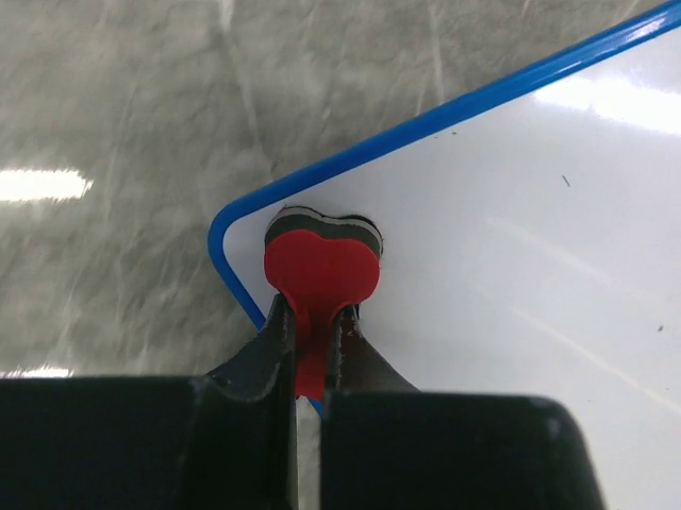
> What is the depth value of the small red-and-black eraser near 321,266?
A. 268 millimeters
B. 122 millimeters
B.
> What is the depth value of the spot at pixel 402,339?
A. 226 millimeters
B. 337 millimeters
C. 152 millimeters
C.
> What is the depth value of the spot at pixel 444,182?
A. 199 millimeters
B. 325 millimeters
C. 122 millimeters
C.
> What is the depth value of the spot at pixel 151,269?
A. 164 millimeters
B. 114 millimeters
A.
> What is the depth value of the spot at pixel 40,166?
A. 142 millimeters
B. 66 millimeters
A.
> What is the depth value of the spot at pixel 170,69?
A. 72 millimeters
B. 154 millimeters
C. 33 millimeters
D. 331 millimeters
B.
